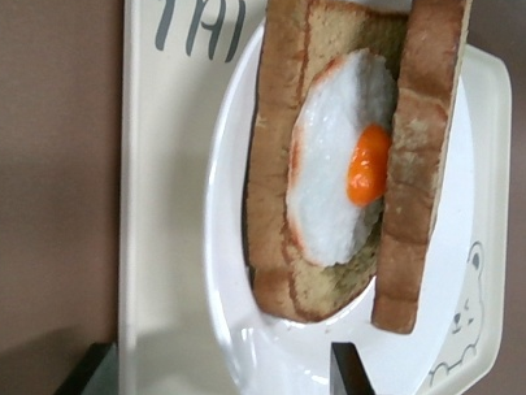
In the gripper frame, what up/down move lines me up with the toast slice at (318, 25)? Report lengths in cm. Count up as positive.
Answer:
11.2
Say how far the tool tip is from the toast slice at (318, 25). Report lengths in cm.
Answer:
11.8
